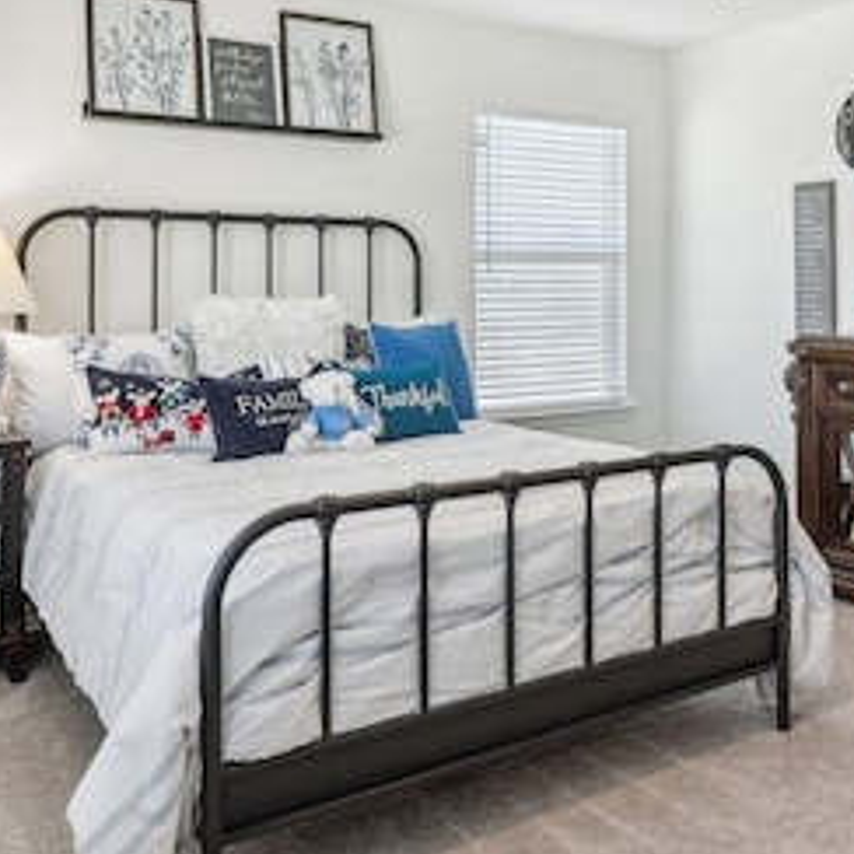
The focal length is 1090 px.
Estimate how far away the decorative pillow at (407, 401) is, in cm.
375.2
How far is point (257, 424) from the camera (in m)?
3.43
